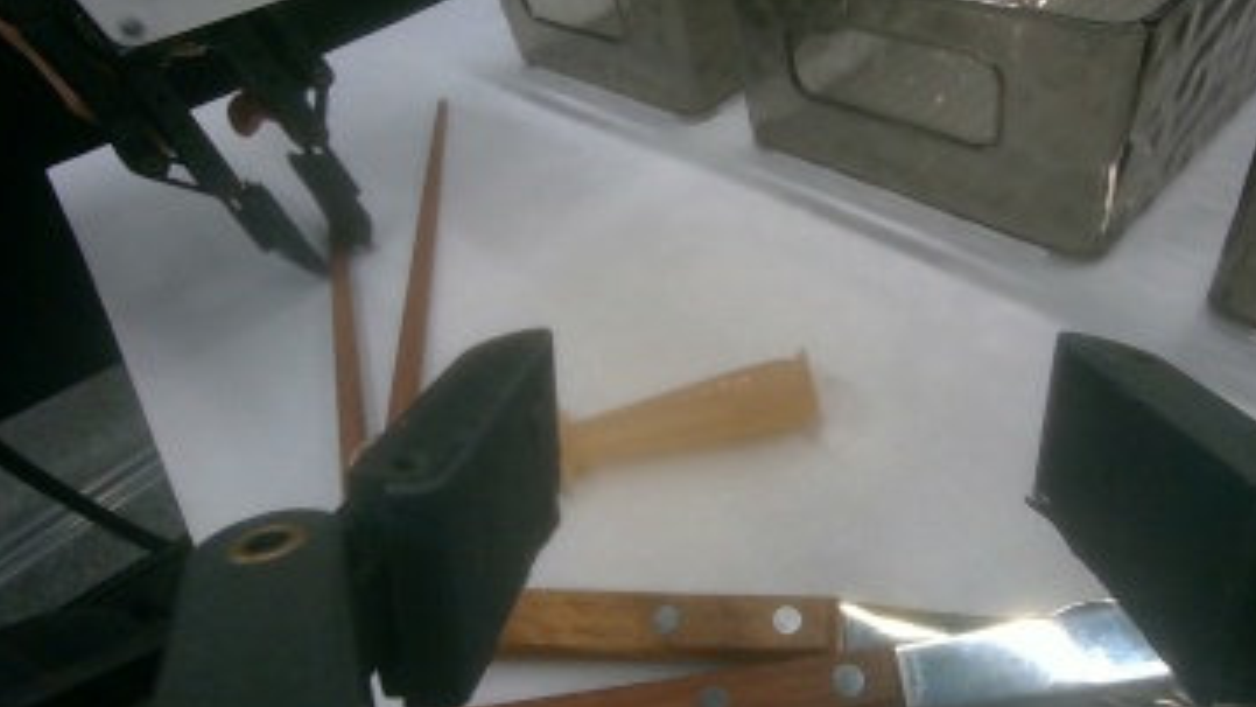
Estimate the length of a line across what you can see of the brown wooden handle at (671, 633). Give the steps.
Real span ≈ 1.3 cm
Opposite edges: (671, 660), (672, 597)
Span in the image = sqrt((672 - 671)^2 + (660 - 597)^2) = 63 px
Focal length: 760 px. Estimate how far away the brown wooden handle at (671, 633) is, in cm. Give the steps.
Distance from the camera = focal length * real span / span in the image = 760 * 1.3 / 63 = 15.7 cm
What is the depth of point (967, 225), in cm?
25.8
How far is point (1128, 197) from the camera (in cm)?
22.8
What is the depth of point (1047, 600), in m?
0.165
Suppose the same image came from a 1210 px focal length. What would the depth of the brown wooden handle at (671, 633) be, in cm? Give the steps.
Distance from the camera = focal length * real span / span in the image = 1210 * 1.3 / 63 = 25.0 cm
